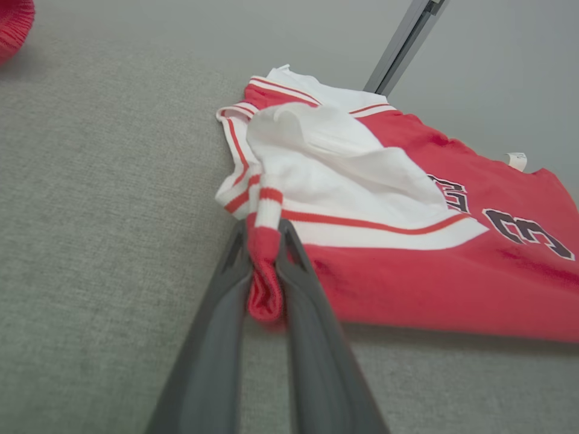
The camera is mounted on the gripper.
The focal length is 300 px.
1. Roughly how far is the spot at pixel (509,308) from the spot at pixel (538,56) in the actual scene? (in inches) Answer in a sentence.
The distance separating the spot at pixel (509,308) and the spot at pixel (538,56) is roughly 28.1 in.
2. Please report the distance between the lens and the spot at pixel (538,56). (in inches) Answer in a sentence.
The distance between the lens and the spot at pixel (538,56) is 24.2 in.
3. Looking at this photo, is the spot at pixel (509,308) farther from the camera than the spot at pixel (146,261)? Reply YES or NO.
YES
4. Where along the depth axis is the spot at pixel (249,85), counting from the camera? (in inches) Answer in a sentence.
In camera coordinates, the spot at pixel (249,85) has a depth of 10.7 in.
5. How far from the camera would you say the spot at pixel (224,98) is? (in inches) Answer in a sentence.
The spot at pixel (224,98) is at a depth of 9.9 in.
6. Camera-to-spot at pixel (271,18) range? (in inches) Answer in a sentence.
The distance between the lens and the spot at pixel (271,18) is 22.4 in.
